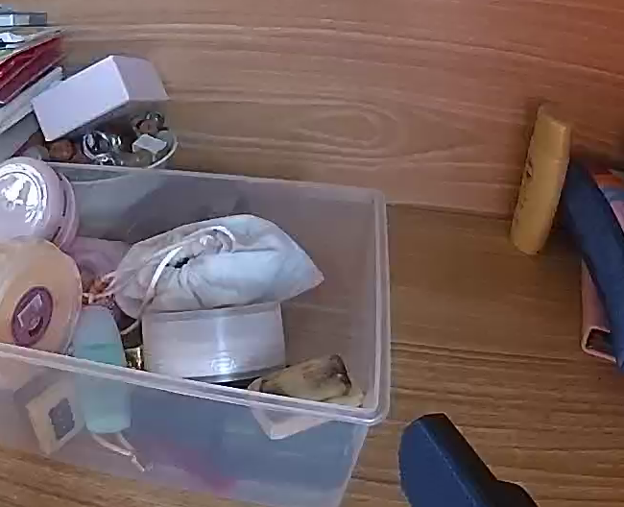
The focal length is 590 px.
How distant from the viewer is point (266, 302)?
0.947 ft

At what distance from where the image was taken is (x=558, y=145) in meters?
0.367

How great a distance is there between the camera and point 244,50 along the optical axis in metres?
0.412

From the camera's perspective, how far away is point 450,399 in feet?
0.985

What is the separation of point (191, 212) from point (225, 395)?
0.538 ft

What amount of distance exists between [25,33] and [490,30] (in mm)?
321

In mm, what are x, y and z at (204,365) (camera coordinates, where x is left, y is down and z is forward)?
(44, 47, 242)

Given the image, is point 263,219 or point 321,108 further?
point 321,108

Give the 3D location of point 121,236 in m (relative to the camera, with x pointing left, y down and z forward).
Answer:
(0.117, -0.011, 0.353)

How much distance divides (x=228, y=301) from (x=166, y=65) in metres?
0.231

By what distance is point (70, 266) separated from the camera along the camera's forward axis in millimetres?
253

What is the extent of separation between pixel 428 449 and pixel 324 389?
128 mm

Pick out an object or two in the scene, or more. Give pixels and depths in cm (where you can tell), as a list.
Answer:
- yellow tube (542, 176): 38.3 cm
- tape roll (214, 335): 24.8 cm
- white drawstring pouch (214, 264): 27.1 cm
- clear plastic bin (373, 293)

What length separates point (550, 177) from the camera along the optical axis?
0.379m

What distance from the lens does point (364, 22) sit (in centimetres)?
39.4

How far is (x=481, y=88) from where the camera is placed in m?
0.410

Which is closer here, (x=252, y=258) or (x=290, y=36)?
(x=252, y=258)

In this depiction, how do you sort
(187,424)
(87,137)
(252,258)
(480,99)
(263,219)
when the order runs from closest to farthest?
(187,424) → (252,258) → (263,219) → (87,137) → (480,99)
